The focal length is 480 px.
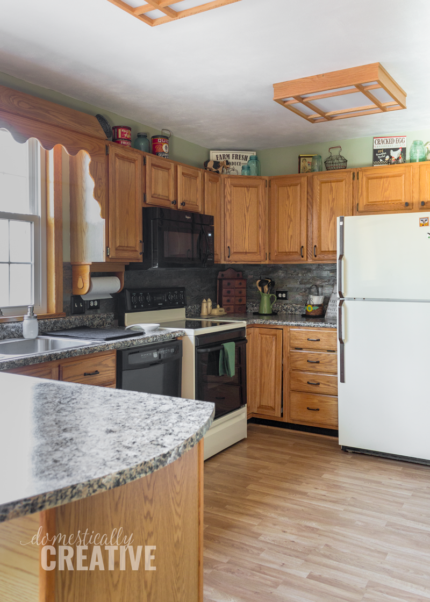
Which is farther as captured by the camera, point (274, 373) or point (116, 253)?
point (274, 373)

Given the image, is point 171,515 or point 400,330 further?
point 400,330

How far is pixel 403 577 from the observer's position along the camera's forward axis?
2012 mm

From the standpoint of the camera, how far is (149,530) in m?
1.05

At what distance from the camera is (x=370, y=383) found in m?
3.38

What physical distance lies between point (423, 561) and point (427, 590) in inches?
8.3

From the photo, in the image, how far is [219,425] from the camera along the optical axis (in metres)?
3.45

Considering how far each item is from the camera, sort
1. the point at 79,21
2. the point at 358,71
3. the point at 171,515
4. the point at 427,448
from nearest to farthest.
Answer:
the point at 171,515 < the point at 79,21 < the point at 358,71 < the point at 427,448

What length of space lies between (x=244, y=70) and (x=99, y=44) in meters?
0.82

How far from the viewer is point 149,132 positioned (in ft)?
12.5

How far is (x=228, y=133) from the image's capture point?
4.02 m

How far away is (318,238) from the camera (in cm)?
413

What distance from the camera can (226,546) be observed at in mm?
2246

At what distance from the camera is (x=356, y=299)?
3414mm

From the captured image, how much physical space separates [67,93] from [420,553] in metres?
3.20

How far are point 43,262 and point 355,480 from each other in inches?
93.7

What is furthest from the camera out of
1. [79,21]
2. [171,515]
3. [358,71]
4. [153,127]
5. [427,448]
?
[153,127]

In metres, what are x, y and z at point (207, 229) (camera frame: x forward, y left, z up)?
(3.93, 0.06, 0.58)

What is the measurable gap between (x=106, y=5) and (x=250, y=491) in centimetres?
259

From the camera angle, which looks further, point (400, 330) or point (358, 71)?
point (400, 330)

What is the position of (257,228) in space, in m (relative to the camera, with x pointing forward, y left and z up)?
(4.30, -0.38, 0.65)

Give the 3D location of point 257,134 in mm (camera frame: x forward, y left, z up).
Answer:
(4078, -356, 1405)

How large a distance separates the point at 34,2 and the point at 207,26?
76 centimetres
